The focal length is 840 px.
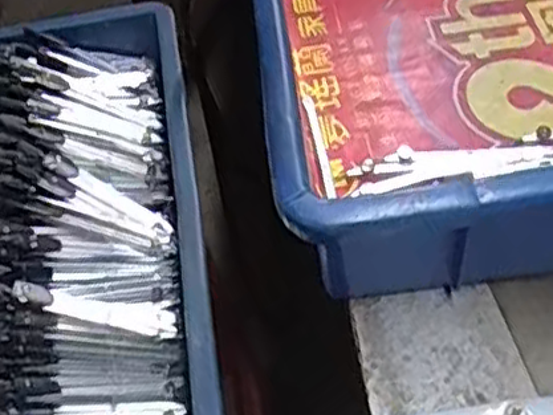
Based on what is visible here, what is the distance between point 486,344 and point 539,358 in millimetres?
20

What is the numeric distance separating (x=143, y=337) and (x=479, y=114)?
0.743 feet

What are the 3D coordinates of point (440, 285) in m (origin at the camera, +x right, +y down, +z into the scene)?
(0.068, 0.032, 0.346)

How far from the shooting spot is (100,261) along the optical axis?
51.0 centimetres

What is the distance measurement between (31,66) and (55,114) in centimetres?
5.8

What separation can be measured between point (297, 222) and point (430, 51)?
17.7cm

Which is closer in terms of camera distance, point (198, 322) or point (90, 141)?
point (198, 322)

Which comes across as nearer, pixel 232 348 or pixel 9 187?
pixel 9 187

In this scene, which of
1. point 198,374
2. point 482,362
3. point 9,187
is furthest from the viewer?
point 9,187

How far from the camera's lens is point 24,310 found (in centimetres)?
46.7

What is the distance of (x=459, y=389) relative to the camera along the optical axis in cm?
32.2

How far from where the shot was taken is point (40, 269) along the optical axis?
0.493 metres

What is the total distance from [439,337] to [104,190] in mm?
282

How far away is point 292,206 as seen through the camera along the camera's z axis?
286mm

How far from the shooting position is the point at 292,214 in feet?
0.945

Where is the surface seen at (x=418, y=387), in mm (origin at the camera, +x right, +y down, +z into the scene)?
(54, 68, 323)

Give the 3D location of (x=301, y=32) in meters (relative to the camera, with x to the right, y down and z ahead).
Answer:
(0.013, -0.093, 0.440)

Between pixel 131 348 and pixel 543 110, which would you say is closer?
pixel 543 110

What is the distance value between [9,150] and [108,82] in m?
0.099

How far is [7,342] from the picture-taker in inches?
18.16

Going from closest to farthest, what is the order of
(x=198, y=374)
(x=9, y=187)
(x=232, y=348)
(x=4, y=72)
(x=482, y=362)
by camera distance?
1. (x=482, y=362)
2. (x=198, y=374)
3. (x=9, y=187)
4. (x=4, y=72)
5. (x=232, y=348)

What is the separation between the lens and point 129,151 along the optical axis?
0.572 m

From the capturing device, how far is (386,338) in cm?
33.8
